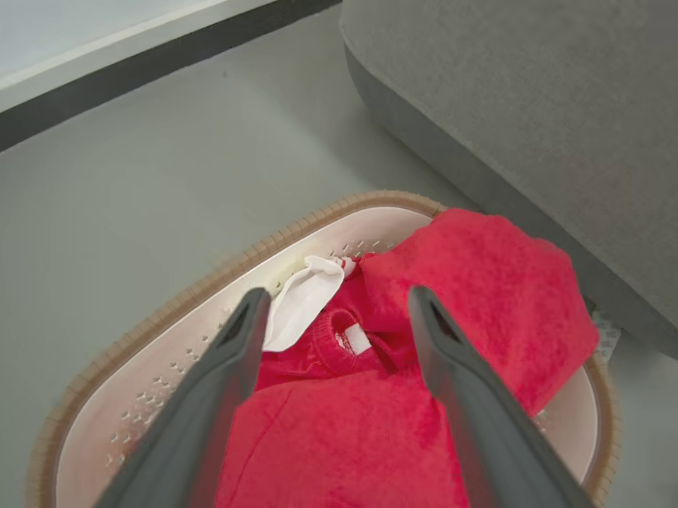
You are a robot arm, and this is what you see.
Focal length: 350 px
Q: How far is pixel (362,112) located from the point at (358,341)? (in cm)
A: 39.7
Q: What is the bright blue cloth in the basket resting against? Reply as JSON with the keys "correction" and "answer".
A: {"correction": "The large cloth in the basket is red, not bright blue.", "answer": "It rests against the inside of the basket."}
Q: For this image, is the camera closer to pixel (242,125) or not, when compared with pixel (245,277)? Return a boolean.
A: false
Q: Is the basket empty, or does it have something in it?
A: The basket has fabric items in it.
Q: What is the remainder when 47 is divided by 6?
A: The remainder is 5.
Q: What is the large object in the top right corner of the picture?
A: It is a large grey block-like object with a fabric-like surface, possibly part of a sofa.
